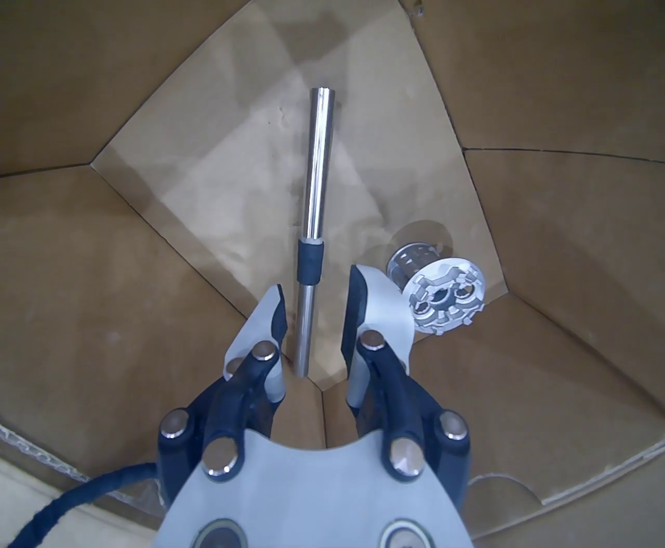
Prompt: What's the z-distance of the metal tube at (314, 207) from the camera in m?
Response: 0.168 meters, roughly.

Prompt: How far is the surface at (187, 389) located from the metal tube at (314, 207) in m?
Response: Around 0.133 meters.

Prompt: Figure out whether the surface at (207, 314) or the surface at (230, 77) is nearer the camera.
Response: Going with the surface at (230, 77).

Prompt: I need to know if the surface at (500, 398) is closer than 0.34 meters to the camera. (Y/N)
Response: Y

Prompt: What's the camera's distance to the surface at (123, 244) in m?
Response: Close to 0.158 meters.

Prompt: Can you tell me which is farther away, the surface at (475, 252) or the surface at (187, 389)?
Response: The surface at (475, 252) is the more distant one.

